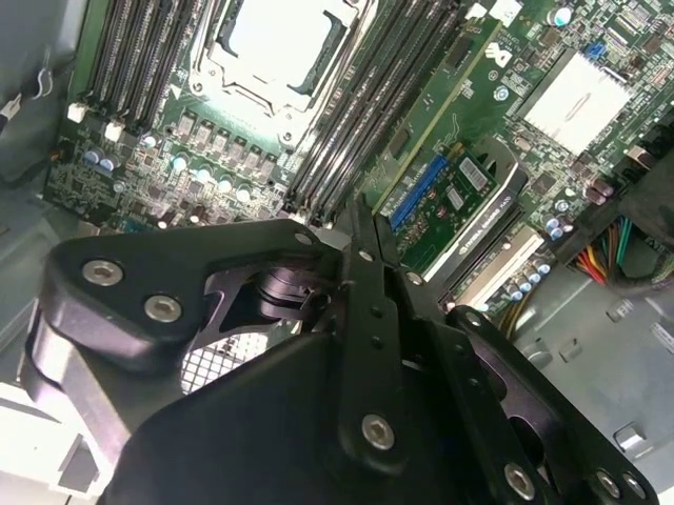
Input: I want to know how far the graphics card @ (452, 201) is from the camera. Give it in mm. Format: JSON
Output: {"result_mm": 218}
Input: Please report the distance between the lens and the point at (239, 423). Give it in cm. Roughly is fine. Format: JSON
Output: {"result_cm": 6}
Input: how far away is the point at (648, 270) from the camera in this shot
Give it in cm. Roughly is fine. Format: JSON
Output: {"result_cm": 23}
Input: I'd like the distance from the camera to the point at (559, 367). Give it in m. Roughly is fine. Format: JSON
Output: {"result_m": 0.26}
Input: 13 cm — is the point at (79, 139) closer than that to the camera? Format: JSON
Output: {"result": false}
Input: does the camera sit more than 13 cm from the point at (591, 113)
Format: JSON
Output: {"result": true}
